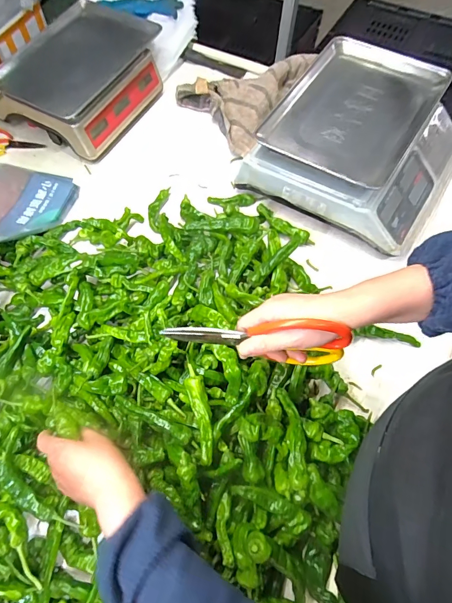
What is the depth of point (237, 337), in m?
0.42
